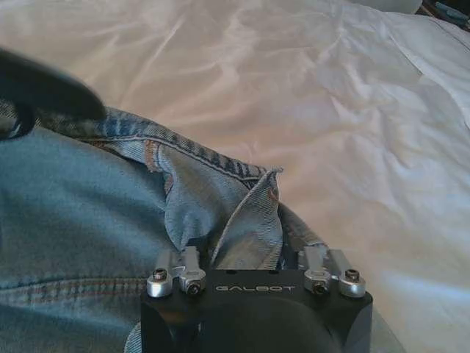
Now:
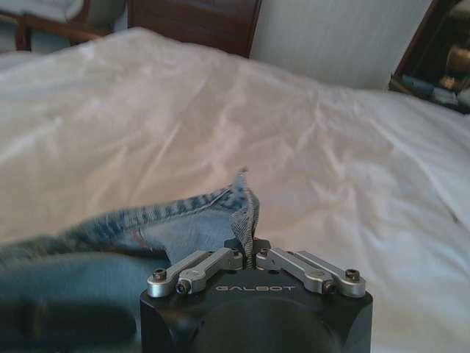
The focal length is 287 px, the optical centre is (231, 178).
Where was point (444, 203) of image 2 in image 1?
out of view
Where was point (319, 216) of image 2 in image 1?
[339, 136]
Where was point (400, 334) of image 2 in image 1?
[420, 262]
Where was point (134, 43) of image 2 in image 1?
out of view
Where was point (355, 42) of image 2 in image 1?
out of view
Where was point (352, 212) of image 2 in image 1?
[375, 136]
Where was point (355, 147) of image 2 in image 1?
[381, 70]
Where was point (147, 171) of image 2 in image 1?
[144, 66]
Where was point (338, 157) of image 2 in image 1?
[362, 78]
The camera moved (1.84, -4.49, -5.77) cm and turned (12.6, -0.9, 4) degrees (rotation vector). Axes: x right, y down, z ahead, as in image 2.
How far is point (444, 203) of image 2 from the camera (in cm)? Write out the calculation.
In image 1: out of view, so can't triangulate
Depth ≈ 57.7 cm
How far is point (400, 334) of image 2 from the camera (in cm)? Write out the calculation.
In image 1: (420, 262)
Lens distortion: small
With the camera's turn undone = (420, 262) rotated by (-12.6, 0.9, -4) degrees = (453, 322)
Disparity in x = 453 - 400 = 53 px
Pixels from centre = 453 - 231 = 222 px
Depth = (focal length * move right - pixels from centre * move ahead) / disparity = (287 * 1.84 - 222 * (-5.77)) / 53 = (528.08 - (-1280.94)) / 53 = 1809.02 / 53 = 34.1 cm
